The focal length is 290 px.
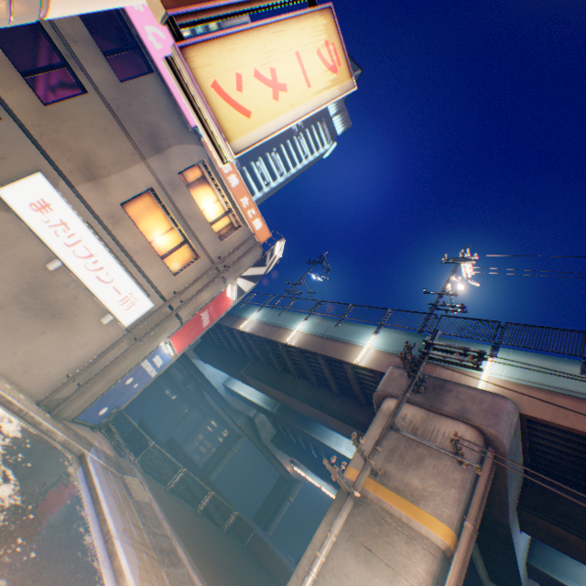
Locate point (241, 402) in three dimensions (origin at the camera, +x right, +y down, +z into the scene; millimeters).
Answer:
(-5937, 12557, 33625)

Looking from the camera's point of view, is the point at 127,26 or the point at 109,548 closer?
the point at 109,548

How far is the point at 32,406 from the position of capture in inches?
387

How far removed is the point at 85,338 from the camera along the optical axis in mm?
11531

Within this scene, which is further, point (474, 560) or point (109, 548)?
point (474, 560)

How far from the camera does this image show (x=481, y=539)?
11922mm

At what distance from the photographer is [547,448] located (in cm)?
986

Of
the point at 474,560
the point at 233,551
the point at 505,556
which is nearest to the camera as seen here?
the point at 505,556

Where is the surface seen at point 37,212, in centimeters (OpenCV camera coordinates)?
(-886, -277, 1015)

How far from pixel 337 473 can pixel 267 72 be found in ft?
25.4

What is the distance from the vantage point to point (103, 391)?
40.7ft

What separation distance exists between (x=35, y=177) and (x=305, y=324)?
13869mm

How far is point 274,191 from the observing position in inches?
2056

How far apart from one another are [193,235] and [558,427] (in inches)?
605

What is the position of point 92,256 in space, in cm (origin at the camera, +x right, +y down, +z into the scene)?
(-775, -139, 1130)

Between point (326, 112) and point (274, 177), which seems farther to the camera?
point (326, 112)

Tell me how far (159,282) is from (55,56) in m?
9.09

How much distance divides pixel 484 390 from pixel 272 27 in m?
10.9

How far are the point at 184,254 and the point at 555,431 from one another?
627 inches

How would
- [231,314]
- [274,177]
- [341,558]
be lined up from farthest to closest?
[274,177] → [231,314] → [341,558]

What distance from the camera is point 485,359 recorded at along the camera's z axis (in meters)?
8.18

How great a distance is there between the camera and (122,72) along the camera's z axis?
12414 mm

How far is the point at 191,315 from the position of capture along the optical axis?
48.4ft
